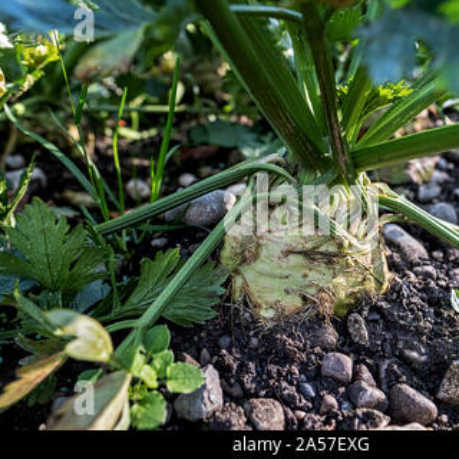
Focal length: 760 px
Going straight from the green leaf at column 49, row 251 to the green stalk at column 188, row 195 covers 9.3 centimeters.
